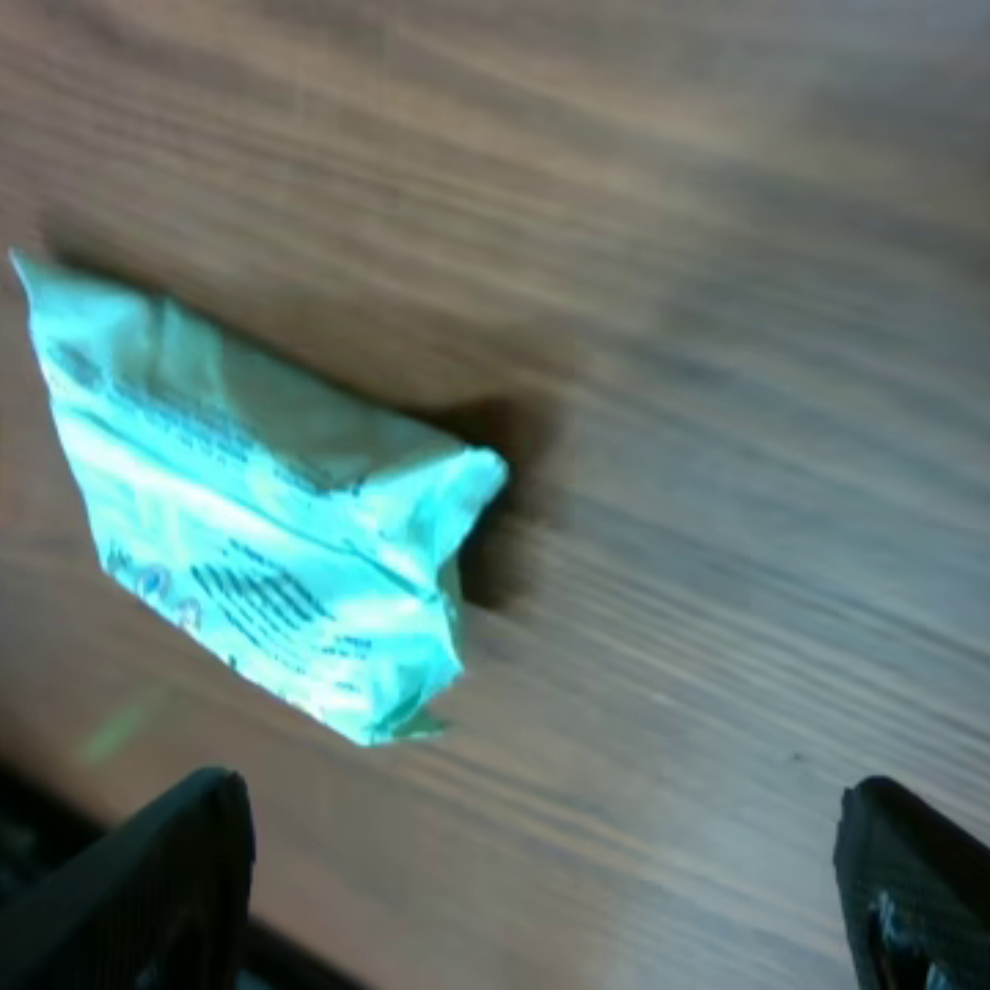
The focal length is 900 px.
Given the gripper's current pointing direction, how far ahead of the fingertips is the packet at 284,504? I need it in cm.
7 cm forward.
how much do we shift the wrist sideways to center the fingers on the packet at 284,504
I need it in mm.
Looks like 50 mm to the left.
